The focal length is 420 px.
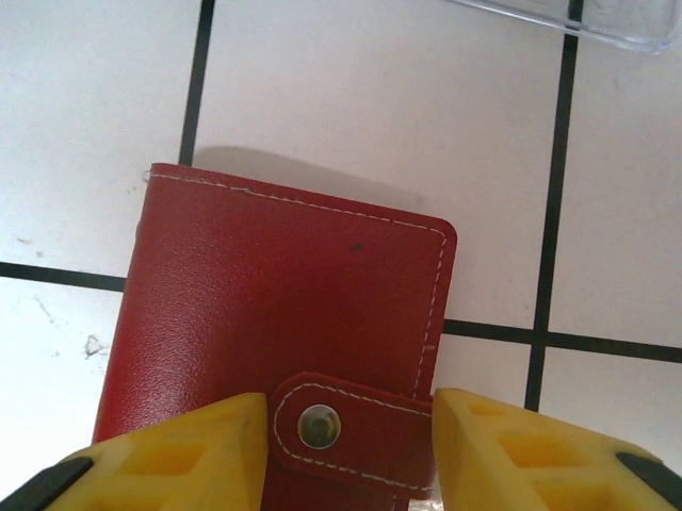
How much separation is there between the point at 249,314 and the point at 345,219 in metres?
0.03

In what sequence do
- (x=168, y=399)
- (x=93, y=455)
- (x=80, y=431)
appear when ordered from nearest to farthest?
(x=93, y=455) < (x=168, y=399) < (x=80, y=431)

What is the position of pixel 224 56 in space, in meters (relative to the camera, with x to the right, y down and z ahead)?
(-0.032, -0.056, 0.115)

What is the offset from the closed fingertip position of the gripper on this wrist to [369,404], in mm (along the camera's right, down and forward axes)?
(4, -4, -4)

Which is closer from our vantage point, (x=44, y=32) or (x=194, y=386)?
(x=194, y=386)

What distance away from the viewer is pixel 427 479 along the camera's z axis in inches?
3.49

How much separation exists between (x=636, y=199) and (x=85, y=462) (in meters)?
0.14

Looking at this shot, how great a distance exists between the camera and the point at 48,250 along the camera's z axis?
0.11 metres

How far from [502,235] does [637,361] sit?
0.158ft

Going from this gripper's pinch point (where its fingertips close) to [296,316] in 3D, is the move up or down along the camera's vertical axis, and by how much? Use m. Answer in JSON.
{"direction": "up", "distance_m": 0.022}

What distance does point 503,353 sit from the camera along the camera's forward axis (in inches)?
4.34

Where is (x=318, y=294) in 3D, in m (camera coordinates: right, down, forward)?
(-0.005, 0.008, 0.093)

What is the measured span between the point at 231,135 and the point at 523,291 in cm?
8.9

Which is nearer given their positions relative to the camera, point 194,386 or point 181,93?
point 194,386

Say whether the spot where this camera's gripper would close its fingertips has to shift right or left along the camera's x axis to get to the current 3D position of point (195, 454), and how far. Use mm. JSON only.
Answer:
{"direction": "left", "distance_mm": 26}

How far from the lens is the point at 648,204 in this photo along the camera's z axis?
0.363 ft

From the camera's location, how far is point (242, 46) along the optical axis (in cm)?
11.5

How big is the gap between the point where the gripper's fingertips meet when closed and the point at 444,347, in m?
0.03

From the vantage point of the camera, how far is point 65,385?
0.369ft

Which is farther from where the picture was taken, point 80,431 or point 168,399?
point 80,431

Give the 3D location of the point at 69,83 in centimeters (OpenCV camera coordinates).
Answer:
(-7.5, -4.9, 11.5)

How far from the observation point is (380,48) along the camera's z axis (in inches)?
4.48

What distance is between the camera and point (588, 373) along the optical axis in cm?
11.0

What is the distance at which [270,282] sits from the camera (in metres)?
0.09

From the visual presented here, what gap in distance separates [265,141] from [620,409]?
0.386ft

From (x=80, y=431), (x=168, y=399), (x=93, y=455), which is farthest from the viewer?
(x=80, y=431)
